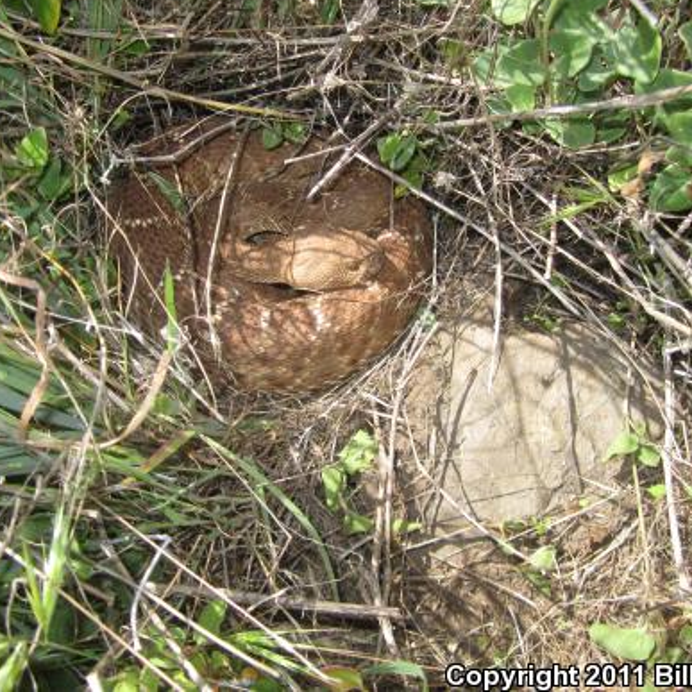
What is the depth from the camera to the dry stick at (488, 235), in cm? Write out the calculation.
Opposite edges: (359, 151), (582, 313)
True size across the line of sight ≈ 20.3 cm
Apparent size = √((582 - 359)² + (313 - 151)²) = 276 px
Focal length ≈ 770 px
Depth = focal length × true size / apparent size = 770 × 20.3 / 276 = 56.6 cm
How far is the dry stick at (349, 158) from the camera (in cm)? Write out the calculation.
Opposite edges: (387, 113), (308, 199)
True size across the line of sight ≈ 8.8 cm
Apparent size = √((387 - 308)² + (199 - 113)²) = 117 px
Depth = focal length × true size / apparent size = 770 × 8.8 / 117 = 57.9 cm
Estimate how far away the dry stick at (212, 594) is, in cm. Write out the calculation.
Opposite edges: (104, 507), (339, 687)
True size across the line of sight ≈ 17.5 cm
Apparent size = √((339 - 104)² + (687 - 507)²) = 296 px
Depth = focal length × true size / apparent size = 770 × 17.5 / 296 = 45.5 cm
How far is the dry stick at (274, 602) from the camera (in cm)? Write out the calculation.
Opposite edges: (144, 586), (403, 616)
True size across the line of sight ≈ 17.0 cm
Apparent size = √((403 - 144)² + (616 - 586)²) = 261 px
Depth = focal length × true size / apparent size = 770 × 17.0 / 261 = 50.2 cm
